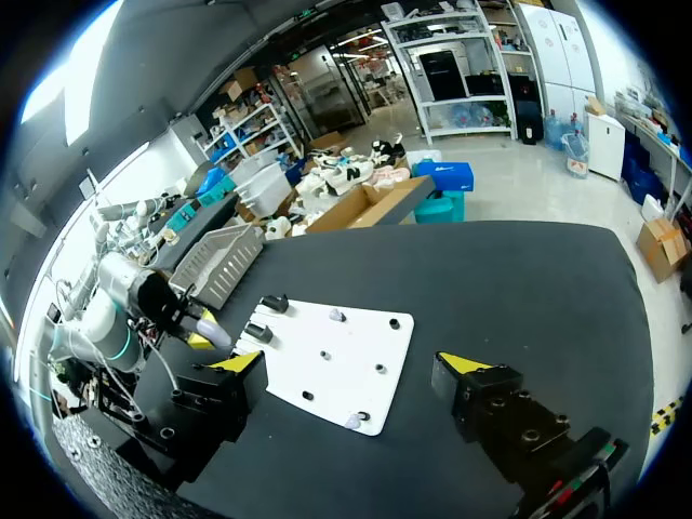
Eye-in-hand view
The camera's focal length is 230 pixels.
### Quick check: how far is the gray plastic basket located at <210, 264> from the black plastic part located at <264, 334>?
554 mm

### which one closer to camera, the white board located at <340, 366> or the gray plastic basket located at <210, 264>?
the white board

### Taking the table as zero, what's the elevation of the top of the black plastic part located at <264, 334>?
39 mm

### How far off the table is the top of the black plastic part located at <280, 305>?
35 mm

